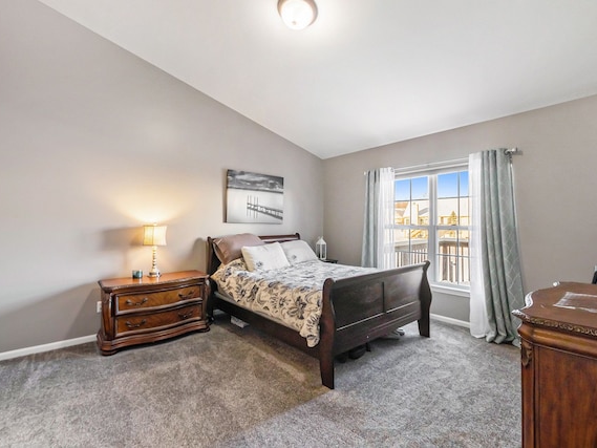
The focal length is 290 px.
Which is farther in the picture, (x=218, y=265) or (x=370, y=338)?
(x=218, y=265)

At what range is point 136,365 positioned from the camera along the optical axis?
2.45m

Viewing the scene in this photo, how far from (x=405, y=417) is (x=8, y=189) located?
3678mm

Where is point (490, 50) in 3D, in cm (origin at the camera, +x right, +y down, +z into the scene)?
(157, -143, 249)

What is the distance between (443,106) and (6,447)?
4.38 m

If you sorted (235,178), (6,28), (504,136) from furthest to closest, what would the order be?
(235,178)
(504,136)
(6,28)

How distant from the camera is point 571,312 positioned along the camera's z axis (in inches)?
39.6

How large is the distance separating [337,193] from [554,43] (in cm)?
307

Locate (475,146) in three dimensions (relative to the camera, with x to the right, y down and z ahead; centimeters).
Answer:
(202, -89, 346)

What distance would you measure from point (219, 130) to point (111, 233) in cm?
185

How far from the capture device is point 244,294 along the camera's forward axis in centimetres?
307

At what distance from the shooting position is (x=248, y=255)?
138 inches

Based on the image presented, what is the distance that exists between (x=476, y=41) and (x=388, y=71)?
2.41ft

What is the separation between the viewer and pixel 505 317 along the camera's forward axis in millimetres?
3117

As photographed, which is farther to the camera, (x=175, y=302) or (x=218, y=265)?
(x=218, y=265)

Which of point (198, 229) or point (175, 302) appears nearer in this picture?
point (175, 302)

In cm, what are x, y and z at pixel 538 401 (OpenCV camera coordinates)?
(75, 56, 96)

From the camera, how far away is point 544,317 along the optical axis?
950 millimetres

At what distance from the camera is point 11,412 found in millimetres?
1803

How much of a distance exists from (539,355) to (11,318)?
12.3ft

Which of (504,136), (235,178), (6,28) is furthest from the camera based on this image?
(235,178)

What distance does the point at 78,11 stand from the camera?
274 cm

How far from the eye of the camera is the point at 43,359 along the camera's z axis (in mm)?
2527
